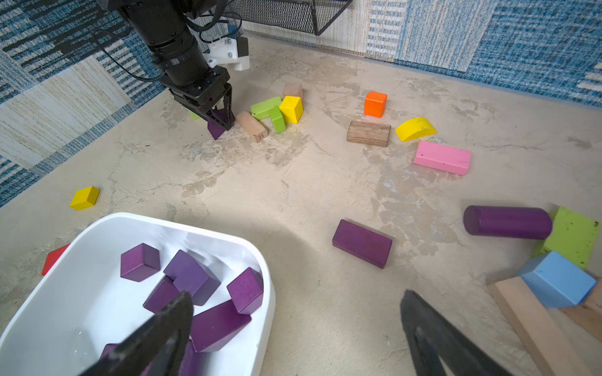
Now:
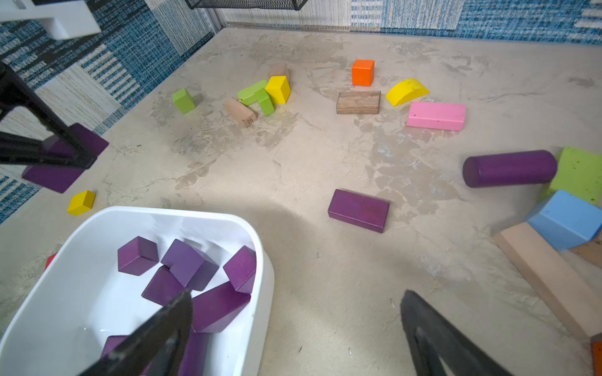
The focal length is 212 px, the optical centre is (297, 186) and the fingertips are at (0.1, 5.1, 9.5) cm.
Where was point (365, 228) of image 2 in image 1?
[367, 262]
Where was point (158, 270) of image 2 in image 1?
[160, 281]
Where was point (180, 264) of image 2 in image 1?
[184, 278]
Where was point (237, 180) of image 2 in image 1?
[244, 196]
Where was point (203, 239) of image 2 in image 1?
[207, 253]
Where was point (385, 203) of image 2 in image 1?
[388, 239]
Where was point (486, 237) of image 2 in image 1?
[480, 285]
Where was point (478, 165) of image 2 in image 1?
[479, 214]
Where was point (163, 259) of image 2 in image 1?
[166, 269]
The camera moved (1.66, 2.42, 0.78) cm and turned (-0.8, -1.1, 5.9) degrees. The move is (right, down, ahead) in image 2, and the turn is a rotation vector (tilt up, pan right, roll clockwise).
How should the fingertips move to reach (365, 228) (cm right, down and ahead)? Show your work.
Match in image 1: (367, 262)
Lens distortion: small, but non-square pixels can throw off triangulation
Depth ≈ 22.9 cm
Right of the camera ≈ 7.4 cm
Down from the camera ≈ 4.2 cm
From the fingertips = (right, down, depth) − fingertips = (7.4, 4.2, 22.9) − (0.1, 5.1, 9.5) = (7.3, -0.9, 13.4) cm
Between the fingers? no
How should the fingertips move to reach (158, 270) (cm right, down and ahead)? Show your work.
Match in image 1: (160, 281)
Lens distortion: small
Without the rotation = (160, 281) rotated by (0.8, 1.1, -5.9) degrees = (177, 289)
Parallax in x = 177 − 158 = 19 px
Pixels from centre = 177 − 297 = -120 px
Depth = (focal length × move right − pixels from centre × move ahead) ÷ parallax = (212 × 1.66 − (-120) × 0.78) ÷ 19 = (351.92 − (-93.6)) ÷ 19 = 445.52 ÷ 19 = 23.4 cm
Right of the camera ≈ -15.4 cm
Down from the camera ≈ 8.7 cm
From the fingertips = (right, down, depth) − fingertips = (-15.4, 8.7, 23.4) − (0.1, 5.1, 9.5) = (-15.5, 3.6, 13.9) cm
Between the fingers? no
